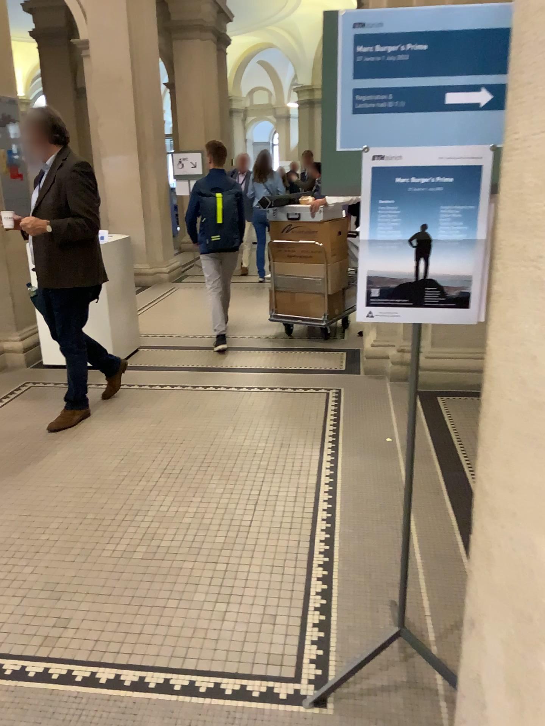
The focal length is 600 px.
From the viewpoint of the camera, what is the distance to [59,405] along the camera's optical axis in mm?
4117

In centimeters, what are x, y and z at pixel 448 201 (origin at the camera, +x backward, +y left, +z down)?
(-143, -41, -38)

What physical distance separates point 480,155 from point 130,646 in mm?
1790

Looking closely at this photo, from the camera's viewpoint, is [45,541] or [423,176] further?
[45,541]

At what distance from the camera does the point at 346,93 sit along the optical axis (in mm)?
1396

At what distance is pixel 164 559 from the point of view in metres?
2.42

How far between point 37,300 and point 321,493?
2107mm

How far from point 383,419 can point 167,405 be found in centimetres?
142

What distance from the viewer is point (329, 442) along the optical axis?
11.3 feet

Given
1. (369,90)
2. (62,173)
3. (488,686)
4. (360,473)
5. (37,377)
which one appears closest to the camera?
(488,686)

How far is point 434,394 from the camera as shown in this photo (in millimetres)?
4094

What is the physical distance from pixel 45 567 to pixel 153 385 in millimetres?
2091

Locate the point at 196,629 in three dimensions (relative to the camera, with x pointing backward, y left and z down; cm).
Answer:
(-204, 26, 91)

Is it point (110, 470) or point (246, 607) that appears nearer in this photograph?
point (246, 607)

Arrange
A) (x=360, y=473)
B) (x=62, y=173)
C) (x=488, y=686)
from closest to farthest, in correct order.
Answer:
(x=488, y=686) < (x=360, y=473) < (x=62, y=173)

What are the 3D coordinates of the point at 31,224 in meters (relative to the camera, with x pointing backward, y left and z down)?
(-3.64, 1.46, -0.83)

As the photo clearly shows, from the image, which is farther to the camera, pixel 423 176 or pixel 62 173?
pixel 62 173

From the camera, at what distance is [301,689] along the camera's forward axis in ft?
5.87

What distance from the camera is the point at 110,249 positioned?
187 inches

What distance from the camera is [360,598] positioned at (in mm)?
2178

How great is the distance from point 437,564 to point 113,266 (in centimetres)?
343

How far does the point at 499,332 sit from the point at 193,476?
8.04 feet

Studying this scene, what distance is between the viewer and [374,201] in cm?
145
